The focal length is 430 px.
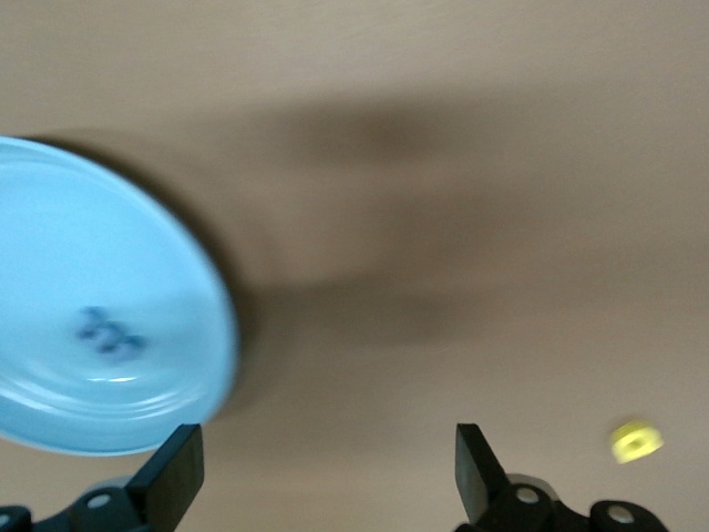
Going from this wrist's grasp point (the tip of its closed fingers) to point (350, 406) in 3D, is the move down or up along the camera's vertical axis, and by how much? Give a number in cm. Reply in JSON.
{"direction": "down", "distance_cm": 2.6}

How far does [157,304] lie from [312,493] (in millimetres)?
184

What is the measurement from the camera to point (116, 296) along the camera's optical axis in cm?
24.0

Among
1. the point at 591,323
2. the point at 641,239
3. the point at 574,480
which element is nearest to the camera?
the point at 641,239

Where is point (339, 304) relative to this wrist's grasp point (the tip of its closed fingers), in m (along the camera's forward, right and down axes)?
(0.083, 0.000, -0.043)

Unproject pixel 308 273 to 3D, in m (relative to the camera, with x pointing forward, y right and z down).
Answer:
(0.239, -0.027, 0.001)

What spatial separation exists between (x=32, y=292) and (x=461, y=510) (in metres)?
0.323

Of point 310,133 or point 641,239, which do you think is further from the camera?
point 641,239

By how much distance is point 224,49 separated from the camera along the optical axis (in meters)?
0.191

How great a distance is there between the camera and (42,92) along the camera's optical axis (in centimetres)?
20.0

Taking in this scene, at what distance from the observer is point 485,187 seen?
0.216m

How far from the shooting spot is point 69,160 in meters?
0.190

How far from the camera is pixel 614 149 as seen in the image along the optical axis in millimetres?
207

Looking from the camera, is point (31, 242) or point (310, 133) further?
point (31, 242)

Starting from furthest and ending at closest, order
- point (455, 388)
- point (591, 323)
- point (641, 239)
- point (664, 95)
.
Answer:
1. point (455, 388)
2. point (591, 323)
3. point (641, 239)
4. point (664, 95)

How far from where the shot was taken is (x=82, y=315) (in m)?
0.246

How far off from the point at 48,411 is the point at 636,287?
36.3cm

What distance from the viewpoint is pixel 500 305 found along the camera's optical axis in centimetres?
24.5

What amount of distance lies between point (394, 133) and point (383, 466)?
0.227 m

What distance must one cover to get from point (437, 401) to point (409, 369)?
3.2 centimetres

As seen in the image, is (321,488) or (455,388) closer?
(455,388)

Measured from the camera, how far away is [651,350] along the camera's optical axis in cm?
25.7

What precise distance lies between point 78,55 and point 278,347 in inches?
6.99

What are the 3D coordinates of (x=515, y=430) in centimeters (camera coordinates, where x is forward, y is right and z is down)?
(28.7, 10.6, 10.7)

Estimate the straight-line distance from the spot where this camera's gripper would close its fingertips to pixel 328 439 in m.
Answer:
0.140

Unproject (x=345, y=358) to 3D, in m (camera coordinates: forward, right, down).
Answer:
(0.263, -0.008, 0.054)

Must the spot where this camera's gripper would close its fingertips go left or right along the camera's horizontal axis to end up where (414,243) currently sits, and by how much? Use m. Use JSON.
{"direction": "right", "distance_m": 0.041}
